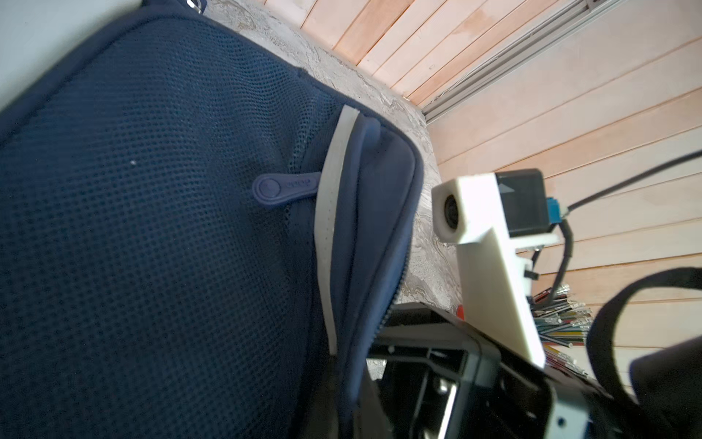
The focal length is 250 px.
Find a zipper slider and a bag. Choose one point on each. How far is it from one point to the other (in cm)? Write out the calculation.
Zipper slider: pixel (276, 189), depth ≈ 10.7 cm
Bag: pixel (120, 154), depth ≈ 8.3 cm
Gap across the image ≈ 4.7 cm
Depth gap = 10.7 - 8.3 = 2.4 cm
Straight-line distance = sqrt(gap across the image^2 + depth gap^2) = sqrt(4.7^2 + 2.4^2) = 5.3 cm
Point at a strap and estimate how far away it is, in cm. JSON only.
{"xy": [327, 192], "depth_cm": 10.9}
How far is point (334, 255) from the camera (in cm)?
10.1
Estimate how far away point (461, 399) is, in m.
0.098
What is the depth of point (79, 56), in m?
0.086
